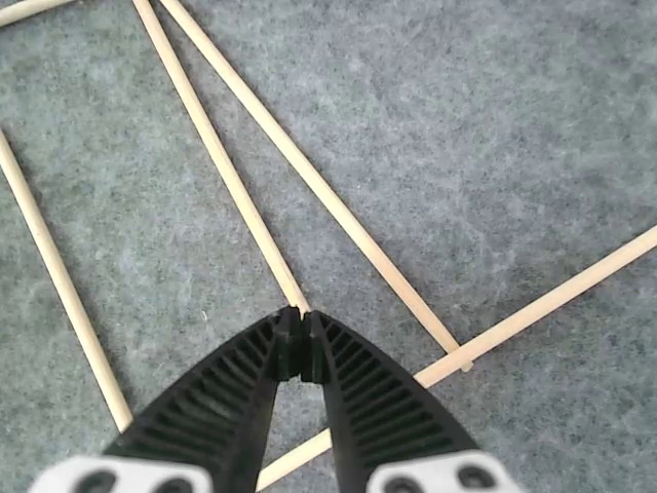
- range to pixel (193, 159): 176 millimeters
- pixel (189, 52) depth estimate: 182 millimeters
- spatial distance pixel (102, 375) to pixel (193, 159): 85 millimeters
- measured depth of pixel (340, 77): 175 millimeters
